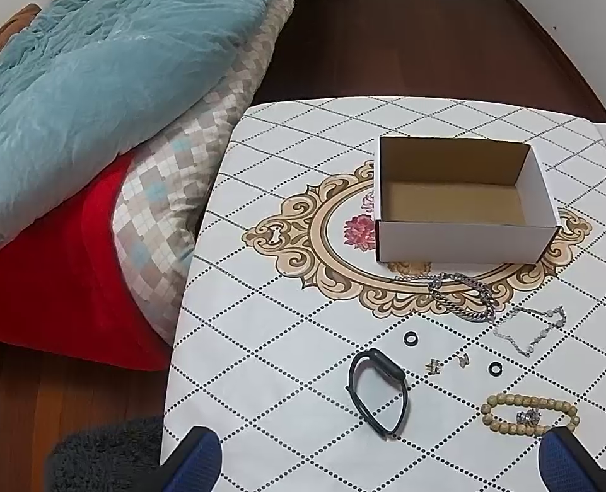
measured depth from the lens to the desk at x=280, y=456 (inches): 11.9
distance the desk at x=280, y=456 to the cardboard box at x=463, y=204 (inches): 13.0
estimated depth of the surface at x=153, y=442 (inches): 12.9
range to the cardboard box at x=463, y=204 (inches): 16.3
